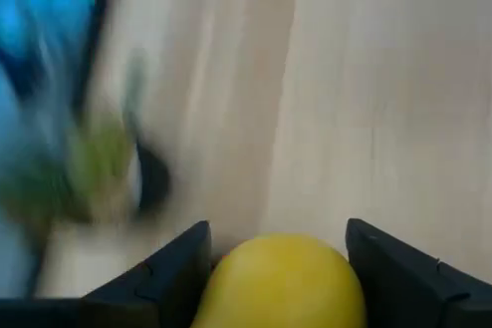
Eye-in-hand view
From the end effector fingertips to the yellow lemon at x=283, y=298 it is 3.7 centimeters.
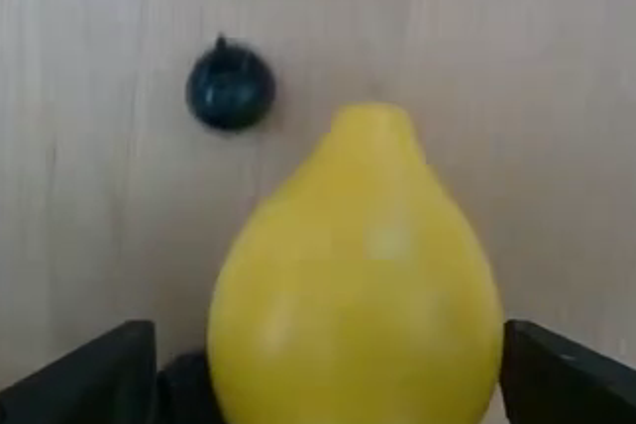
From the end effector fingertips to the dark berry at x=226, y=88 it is 4.9 centimeters.
